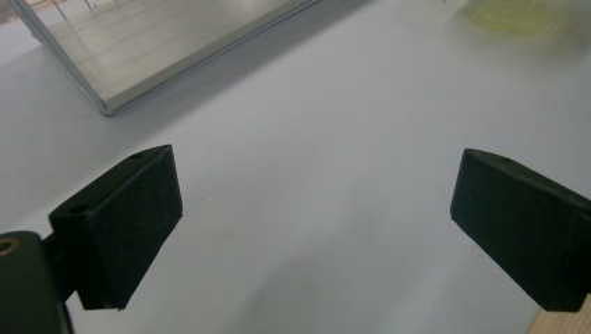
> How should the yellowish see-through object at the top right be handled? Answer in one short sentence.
Grip it gently so it doesn't get squashed or cracked.
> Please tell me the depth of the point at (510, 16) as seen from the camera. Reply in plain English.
The point at (510, 16) sits about 27.2 centimetres away.
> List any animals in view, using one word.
None
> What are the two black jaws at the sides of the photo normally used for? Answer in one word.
Gripping
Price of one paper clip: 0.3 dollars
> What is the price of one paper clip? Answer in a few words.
0.3 dollars
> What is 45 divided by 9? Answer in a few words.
It is 5
